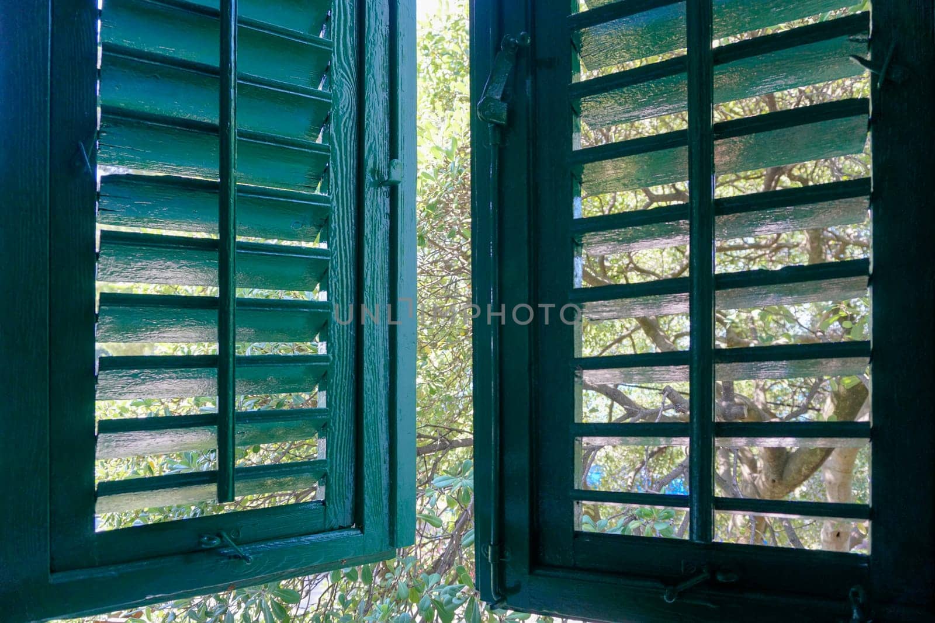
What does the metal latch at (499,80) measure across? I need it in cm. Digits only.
2.2
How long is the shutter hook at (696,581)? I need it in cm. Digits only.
7.5
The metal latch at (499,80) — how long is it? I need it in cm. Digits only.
10.9
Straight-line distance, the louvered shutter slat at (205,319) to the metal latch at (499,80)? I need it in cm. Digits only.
42.5
